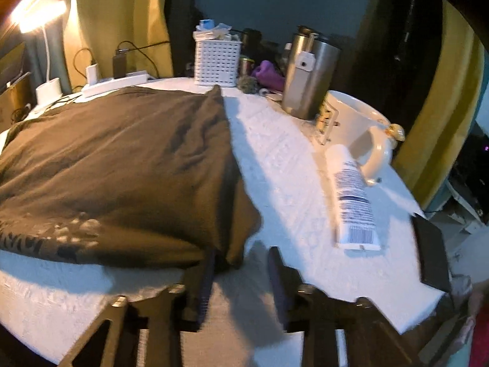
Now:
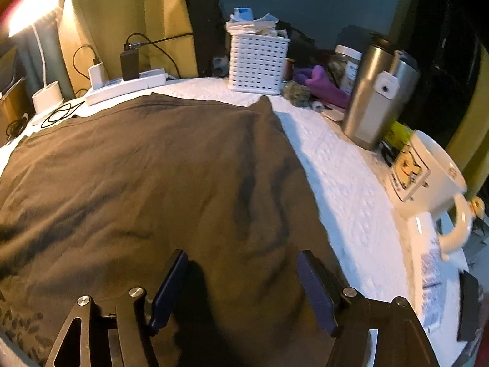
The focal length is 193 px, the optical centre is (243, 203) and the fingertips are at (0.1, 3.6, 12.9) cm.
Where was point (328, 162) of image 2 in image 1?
[257, 123]
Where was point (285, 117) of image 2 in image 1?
[231, 99]
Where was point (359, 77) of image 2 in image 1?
[289, 61]
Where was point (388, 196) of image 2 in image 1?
[312, 145]
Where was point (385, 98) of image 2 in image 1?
[304, 71]
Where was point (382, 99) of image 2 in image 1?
[302, 72]
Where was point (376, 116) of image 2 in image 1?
[300, 87]
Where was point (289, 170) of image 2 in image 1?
[216, 122]
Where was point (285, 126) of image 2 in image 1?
[227, 103]
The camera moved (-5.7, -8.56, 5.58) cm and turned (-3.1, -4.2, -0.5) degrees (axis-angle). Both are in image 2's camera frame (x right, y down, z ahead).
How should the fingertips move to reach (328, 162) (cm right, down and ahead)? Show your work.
Match in image 1: (257, 123)
Lens distortion: too large to triangulate
Depth ≈ 20.2 cm
Right of the camera ≈ 9.8 cm
Down from the camera ≈ -4.7 cm
Offset = (right, down, depth) − fingertips = (9.8, -4.7, 20.2) − (0.1, 3.6, 12.9) = (9.7, -8.3, 7.3) cm
If I closed now, would that point be between the fingertips? no
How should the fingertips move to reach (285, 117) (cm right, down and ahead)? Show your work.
Match in image 1: (231, 99)
Lens distortion: too large to triangulate
Depth ≈ 25.8 cm
Right of the camera ≈ 6.2 cm
Down from the camera ≈ -12.7 cm
Offset = (right, down, depth) − fingertips = (6.2, -12.7, 25.8) − (0.1, 3.6, 12.9) = (6.1, -16.3, 12.9) cm
If I closed now, would that point be between the fingertips? no
